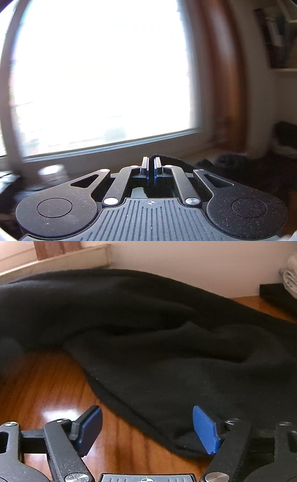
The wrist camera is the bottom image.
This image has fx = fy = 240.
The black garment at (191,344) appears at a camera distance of 219 millimeters.
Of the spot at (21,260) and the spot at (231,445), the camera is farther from the spot at (21,260).
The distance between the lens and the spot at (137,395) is 162 millimeters.
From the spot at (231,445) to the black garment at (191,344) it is 154 millimeters.
